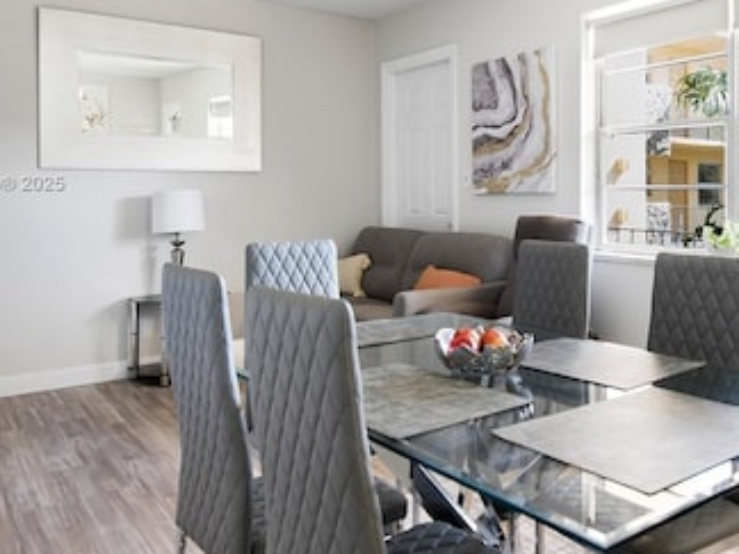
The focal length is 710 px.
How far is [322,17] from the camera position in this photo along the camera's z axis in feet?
18.2

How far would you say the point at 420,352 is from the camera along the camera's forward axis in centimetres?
224

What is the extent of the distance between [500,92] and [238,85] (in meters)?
1.98

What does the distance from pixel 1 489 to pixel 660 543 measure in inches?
110

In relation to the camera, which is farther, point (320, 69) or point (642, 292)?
point (320, 69)

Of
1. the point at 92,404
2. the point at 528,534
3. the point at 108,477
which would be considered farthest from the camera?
the point at 92,404

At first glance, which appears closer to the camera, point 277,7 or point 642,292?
point 642,292

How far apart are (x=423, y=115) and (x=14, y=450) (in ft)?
10.7

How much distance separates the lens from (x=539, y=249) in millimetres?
2747

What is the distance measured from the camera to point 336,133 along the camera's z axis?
18.7 feet

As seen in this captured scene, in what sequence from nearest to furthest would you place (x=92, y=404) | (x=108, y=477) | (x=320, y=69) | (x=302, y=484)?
(x=302, y=484), (x=108, y=477), (x=92, y=404), (x=320, y=69)

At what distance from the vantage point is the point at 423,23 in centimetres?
517

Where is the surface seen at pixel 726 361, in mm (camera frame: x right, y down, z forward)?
(1060, 254, 1996)

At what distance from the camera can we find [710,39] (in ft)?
10.3

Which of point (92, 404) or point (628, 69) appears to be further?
point (92, 404)

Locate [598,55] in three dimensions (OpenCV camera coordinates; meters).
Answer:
(1.30, -1.25, 3.75)

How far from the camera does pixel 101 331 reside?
16.6 ft

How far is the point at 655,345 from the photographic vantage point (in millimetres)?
2199

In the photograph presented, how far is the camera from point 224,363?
5.29 ft

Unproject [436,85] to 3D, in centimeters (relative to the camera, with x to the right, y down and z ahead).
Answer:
(52, -145, 522)

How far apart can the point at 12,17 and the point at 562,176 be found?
11.3ft

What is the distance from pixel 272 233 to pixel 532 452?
4.35 metres

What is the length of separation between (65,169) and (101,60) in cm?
74
